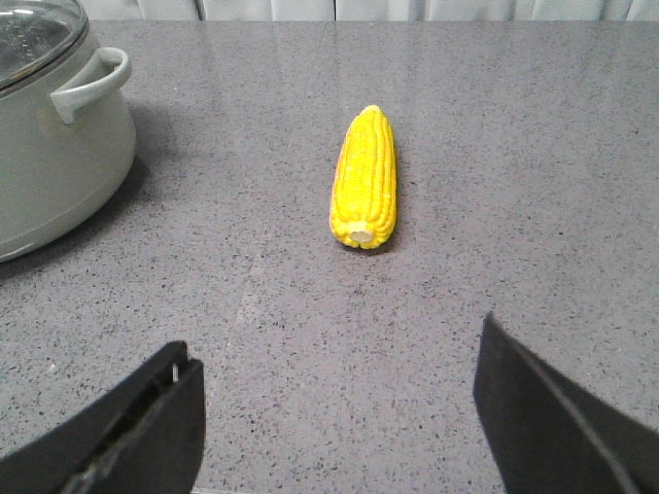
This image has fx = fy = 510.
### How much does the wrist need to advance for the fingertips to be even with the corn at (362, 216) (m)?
0.257 m

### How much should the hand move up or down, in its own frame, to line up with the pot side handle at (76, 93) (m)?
0.039 m up

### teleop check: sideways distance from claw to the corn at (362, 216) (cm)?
2.2 cm right

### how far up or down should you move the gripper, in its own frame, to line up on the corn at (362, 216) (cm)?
4.8 cm down

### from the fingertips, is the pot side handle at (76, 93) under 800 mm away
yes

